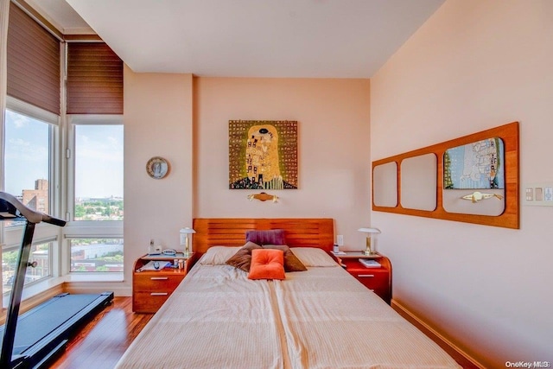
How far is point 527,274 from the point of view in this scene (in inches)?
58.8

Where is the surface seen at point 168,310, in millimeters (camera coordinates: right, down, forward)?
(-743, 872, 1762)

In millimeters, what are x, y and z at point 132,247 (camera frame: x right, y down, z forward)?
(-1834, 804, 3250)

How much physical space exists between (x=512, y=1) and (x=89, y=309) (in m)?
4.23

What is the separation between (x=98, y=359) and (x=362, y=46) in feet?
12.5

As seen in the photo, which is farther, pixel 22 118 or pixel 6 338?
pixel 22 118

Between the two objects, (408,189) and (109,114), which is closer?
(408,189)

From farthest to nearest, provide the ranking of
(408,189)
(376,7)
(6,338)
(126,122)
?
(126,122) → (408,189) → (376,7) → (6,338)

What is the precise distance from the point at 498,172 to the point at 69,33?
15.9ft

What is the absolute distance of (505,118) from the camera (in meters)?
1.63

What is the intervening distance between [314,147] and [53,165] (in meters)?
3.46

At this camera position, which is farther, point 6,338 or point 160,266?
point 160,266

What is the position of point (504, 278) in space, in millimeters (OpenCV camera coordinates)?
(1463, 605, 1638)

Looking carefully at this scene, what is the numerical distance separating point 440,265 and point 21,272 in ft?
10.3

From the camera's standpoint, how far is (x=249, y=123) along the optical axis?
3.39 metres

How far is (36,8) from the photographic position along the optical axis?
115 inches

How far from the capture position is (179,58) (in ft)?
9.62

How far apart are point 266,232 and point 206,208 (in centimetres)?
87

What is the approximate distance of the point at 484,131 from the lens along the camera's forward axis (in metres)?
1.76

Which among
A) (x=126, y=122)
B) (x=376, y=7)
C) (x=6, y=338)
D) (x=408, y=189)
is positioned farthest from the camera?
(x=126, y=122)

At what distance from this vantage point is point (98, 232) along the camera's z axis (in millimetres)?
3445

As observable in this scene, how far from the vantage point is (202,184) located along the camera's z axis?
3.40m

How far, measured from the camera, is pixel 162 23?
236 centimetres
